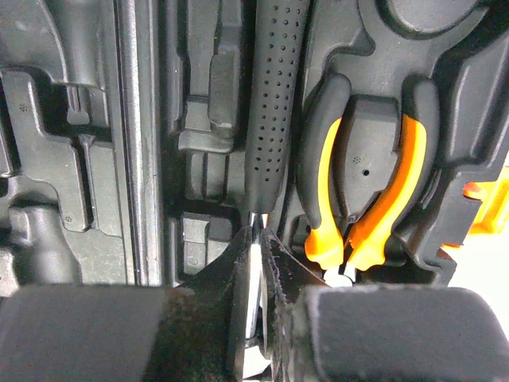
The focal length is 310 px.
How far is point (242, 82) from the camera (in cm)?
12.6
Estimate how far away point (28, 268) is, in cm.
18.3
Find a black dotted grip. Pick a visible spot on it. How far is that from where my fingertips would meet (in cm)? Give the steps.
Where the fingertips would meet: pixel (255, 233), depth ≈ 14.9 cm
Black dotted grip: pixel (280, 19), depth ≈ 11.2 cm
Ahead = object depth - fingertip depth = 11.2 - 14.9 = -3.7 cm
Right of the fingertips ≈ 0.9 cm
Down from the fingertips ≈ -8.2 cm
Distance = √(ahead² + right² + down²) = √((-3.7)² + 0.9² + (-8.2)²) = 9.0 cm
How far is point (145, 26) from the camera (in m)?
0.114
